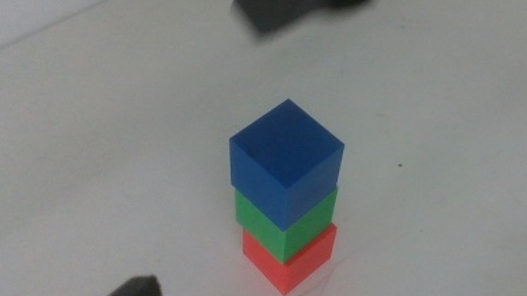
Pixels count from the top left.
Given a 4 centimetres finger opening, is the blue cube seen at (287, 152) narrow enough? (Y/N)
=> N
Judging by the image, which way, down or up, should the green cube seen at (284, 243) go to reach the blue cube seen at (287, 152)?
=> up
